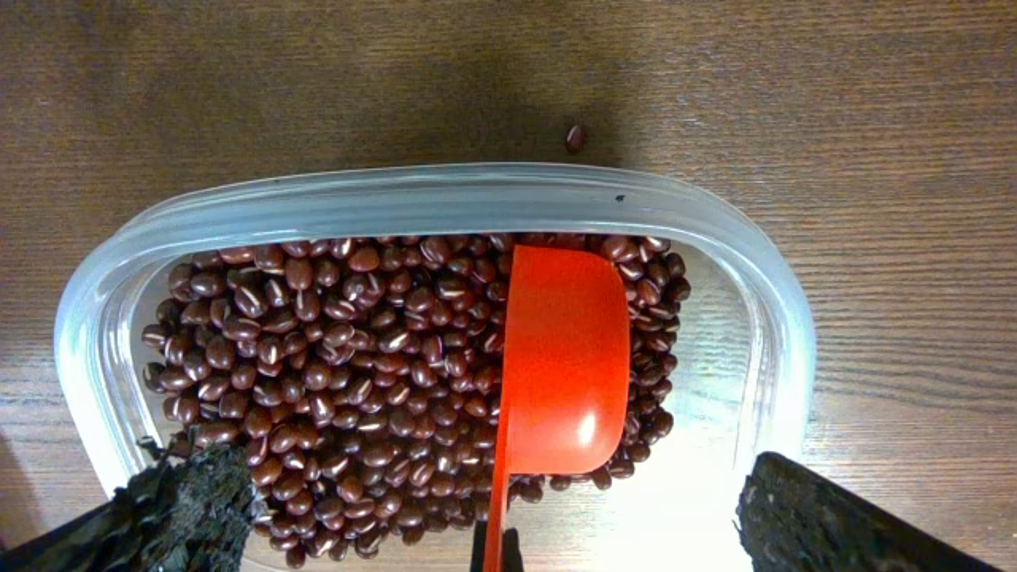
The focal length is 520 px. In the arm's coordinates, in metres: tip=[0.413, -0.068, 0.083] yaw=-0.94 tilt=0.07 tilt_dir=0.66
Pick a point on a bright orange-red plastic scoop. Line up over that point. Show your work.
Bright orange-red plastic scoop: at (566, 320)
Spot straight below the gripper: (504, 417)
Gap right in the picture: about 0.013 m
Gap up in the picture: about 0.020 m
Picture right, in the arm's axes = (cos(yaw), sin(yaw)) = (cos(-0.94), sin(-0.94)) = (0.590, -0.808)
Picture up, in the arm's axes = (-sin(yaw), cos(yaw)) = (0.808, 0.590)
Move = gap right * picture right + gap up * picture up = 0.013 * (0.590, -0.808) + 0.020 * (0.808, 0.590) = (0.024, 0.001) m
Goal = tip + move = (0.413, -0.068) + (0.024, 0.001) = (0.437, -0.067) m
Distance to move = sqrt(0.024^2 + 0.001^2) = 0.024 m
Already lined up (within 0.02 m)? 0.024 >= 0.02, so no
